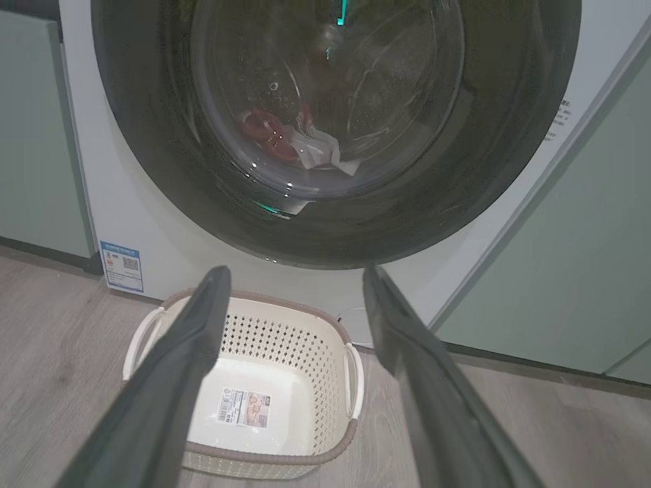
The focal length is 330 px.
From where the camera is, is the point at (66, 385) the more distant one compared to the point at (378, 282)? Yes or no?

yes

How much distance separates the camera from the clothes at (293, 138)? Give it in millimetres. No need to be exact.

About 539 mm.

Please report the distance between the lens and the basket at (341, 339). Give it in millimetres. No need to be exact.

Maybe 539 mm.

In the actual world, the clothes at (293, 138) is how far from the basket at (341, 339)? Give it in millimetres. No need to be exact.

Best guess: 334 mm.

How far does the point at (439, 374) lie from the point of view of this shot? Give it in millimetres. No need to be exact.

Depth: 68 mm.

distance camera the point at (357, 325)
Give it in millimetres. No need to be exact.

Maybe 650 mm.

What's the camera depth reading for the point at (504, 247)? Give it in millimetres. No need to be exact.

It's 535 mm away.

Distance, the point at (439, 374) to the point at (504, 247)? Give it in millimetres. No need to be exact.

I'd say 534 mm.

